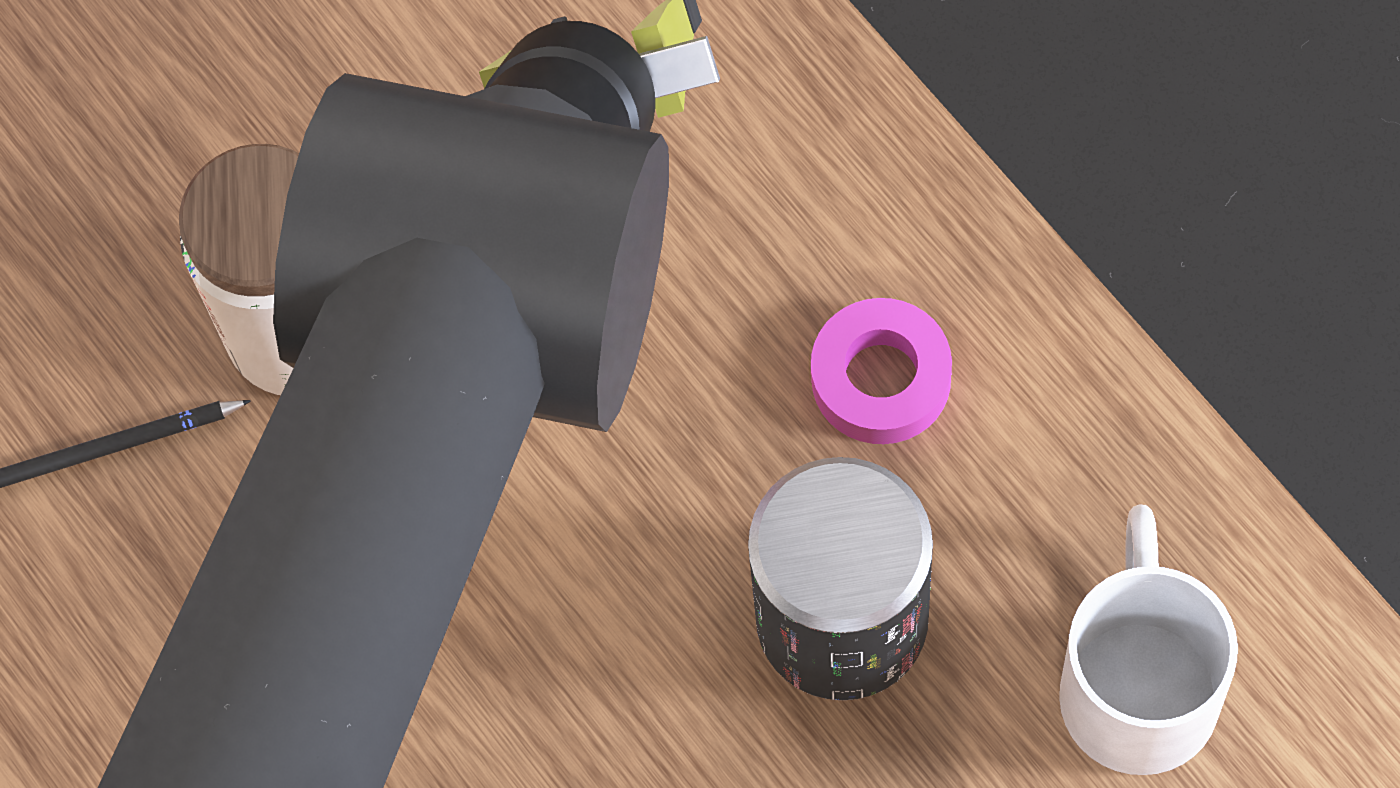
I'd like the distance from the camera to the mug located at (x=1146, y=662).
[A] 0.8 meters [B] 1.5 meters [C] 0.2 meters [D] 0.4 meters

B

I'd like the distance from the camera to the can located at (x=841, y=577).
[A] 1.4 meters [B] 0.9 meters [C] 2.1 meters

A

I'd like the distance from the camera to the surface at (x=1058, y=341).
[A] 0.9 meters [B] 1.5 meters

B

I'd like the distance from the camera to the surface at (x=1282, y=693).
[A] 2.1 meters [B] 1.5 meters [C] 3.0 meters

B

